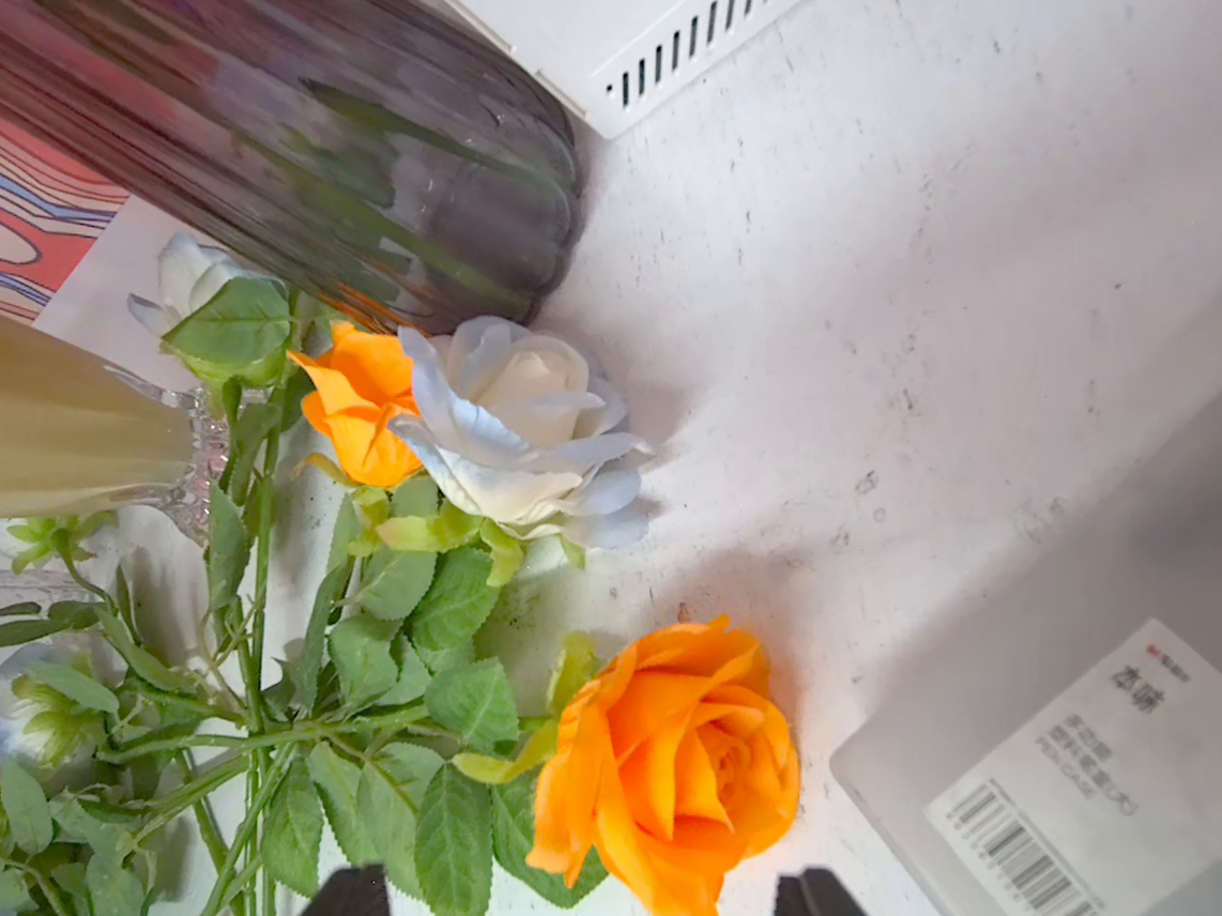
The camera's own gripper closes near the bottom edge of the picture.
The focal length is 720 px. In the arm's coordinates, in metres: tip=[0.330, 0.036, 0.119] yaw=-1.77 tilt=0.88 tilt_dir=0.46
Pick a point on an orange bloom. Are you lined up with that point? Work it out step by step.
Orange bloom: pixel (667, 781)
Spot straight below the gripper: (857, 787)
Offset right in the picture ~ -0.028 m
Offset up in the picture ~ 0.004 m
Picture right, in the arm's axes = (cos(yaw), sin(yaw)) = (cos(-1.77), sin(-1.77)) = (-0.198, -0.980)
Picture up, in the arm's axes = (-sin(yaw), cos(yaw)) = (0.980, -0.198)
Move = offset right * picture right + offset up * picture up = -0.028 * (-0.198, -0.980) + 0.004 * (0.980, -0.198) = (0.009, 0.027) m
Target = tip + move = (0.330, 0.036) + (0.009, 0.027) = (0.339, 0.063) m
Length of the move = sqrt(0.009**2 + 0.027**2) = 0.028 m
Lined up (within 0.02 m)? 0.028 >= 0.02, so no
